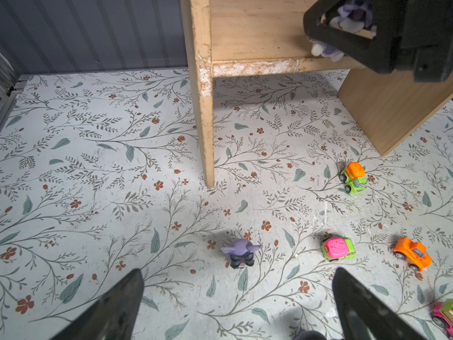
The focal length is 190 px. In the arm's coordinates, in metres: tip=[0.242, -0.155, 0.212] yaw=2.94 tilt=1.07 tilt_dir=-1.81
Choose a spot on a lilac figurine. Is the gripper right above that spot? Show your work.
Lilac figurine: at (240, 257)
Going straight down, the gripper lands at: (224, 300)
Gap right in the image ~ 0.017 m
Gap up in the image ~ 0.040 m
Image right, in the arm's axes = (cos(yaw), sin(yaw)) = (cos(2.94), sin(2.94)) = (-0.980, 0.200)
Image up, in the arm's axes = (-sin(yaw), cos(yaw)) = (-0.200, -0.980)
Move = gap right * image right + gap up * image up = 0.017 * (-0.980, 0.200) + 0.040 * (-0.200, -0.980) = (-0.025, -0.036) m
Goal = tip + move = (0.242, -0.155) + (-0.025, -0.036) = (0.217, -0.191) m
Distance to move = sqrt((-0.025)**2 + (-0.036)**2) = 0.044 m
Lined up (within 0.02 m)? 0.044 >= 0.02, so no
